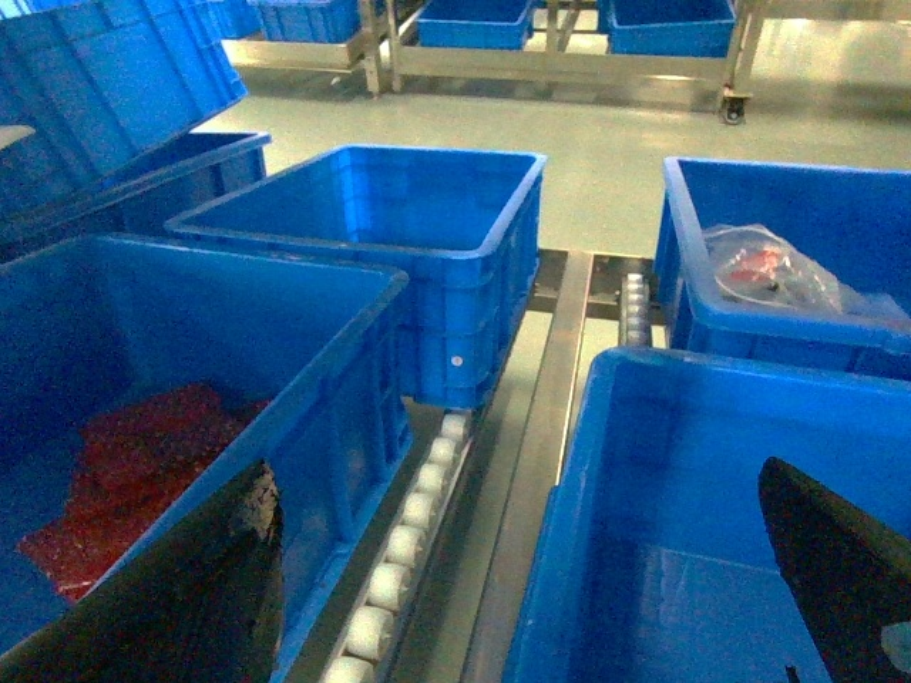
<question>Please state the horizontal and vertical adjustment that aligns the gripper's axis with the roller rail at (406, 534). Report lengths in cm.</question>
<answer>5.6 centimeters left; 28.0 centimeters down</answer>
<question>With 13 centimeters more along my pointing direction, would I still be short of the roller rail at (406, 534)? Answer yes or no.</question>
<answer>Yes</answer>
